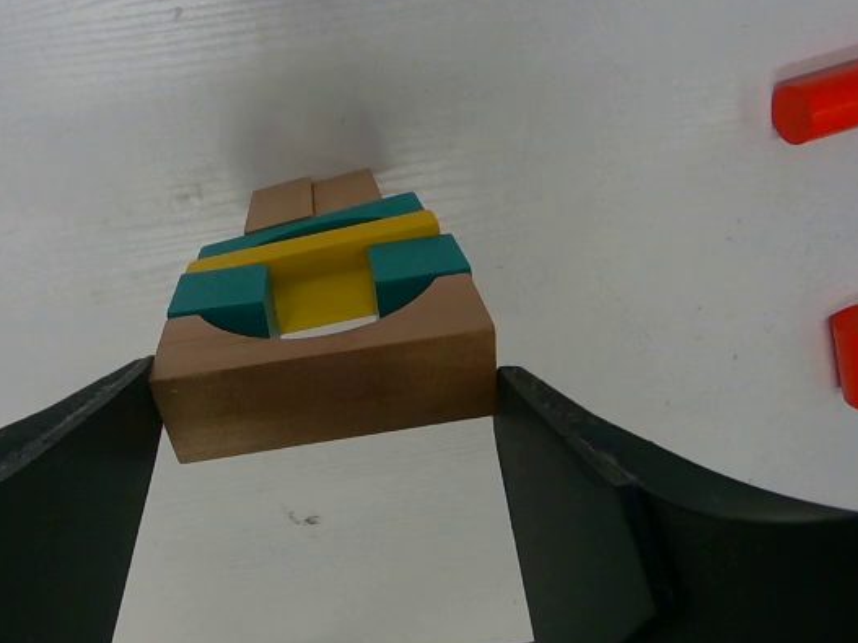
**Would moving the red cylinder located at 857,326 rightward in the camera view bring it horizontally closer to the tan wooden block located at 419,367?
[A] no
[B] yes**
A

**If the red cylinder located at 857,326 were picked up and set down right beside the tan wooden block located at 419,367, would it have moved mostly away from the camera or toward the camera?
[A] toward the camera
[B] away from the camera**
A

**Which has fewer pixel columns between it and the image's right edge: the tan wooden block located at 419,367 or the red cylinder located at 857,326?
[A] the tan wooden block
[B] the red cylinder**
B

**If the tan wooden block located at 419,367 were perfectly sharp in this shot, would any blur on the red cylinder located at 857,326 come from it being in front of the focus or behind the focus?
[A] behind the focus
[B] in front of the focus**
A

